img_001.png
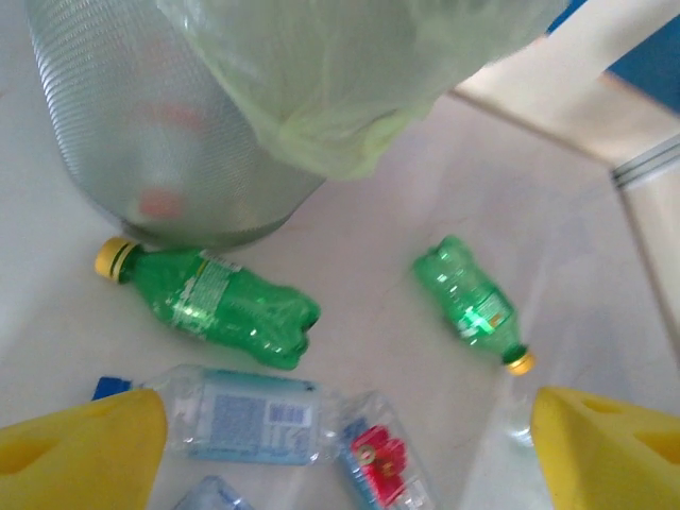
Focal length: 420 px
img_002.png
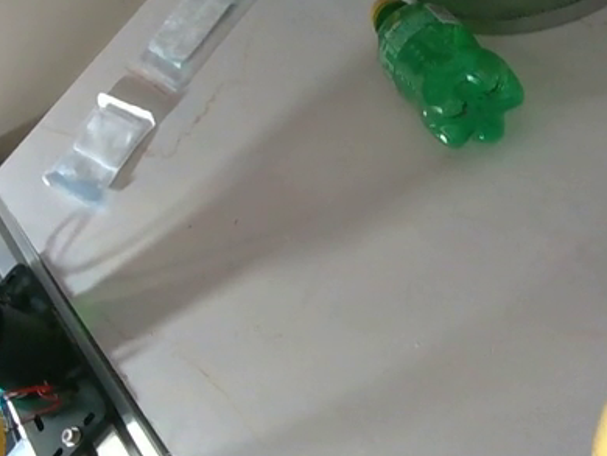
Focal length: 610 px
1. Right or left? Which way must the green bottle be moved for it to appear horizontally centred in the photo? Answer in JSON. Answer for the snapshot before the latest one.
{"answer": "right"}
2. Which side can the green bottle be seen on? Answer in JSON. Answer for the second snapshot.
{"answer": "right"}
